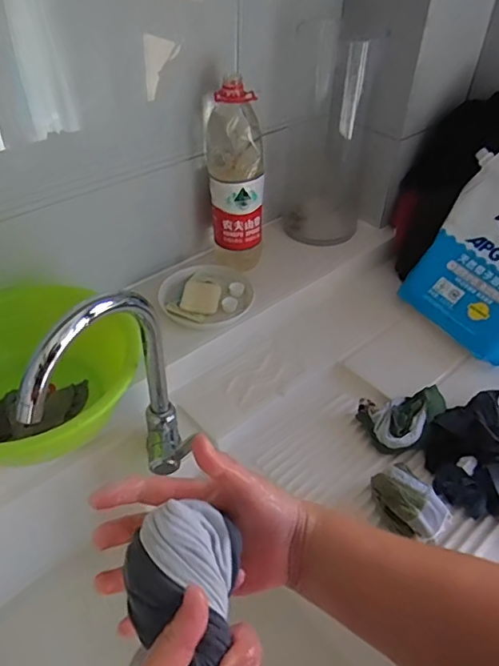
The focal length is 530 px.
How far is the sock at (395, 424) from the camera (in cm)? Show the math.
Edge pixels: (356, 420), (446, 404)
Actual span ~ 12.7 cm
Span in the image = sqrt((446 - 356)**2 + (420 - 404)**2) = 91 px
Depth = focal length * actual span / span in the image = 530 * 12.7 / 91 = 74.0 cm
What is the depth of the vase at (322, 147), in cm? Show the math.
Edge pixels: (335, 21), (318, 245)
Actual span ~ 41.2 cm
Span in the image = sqrt((335 - 318)**2 + (245 - 21)**2) = 225 px
Depth = focal length * actual span / span in the image = 530 * 41.2 / 225 = 97.0 cm
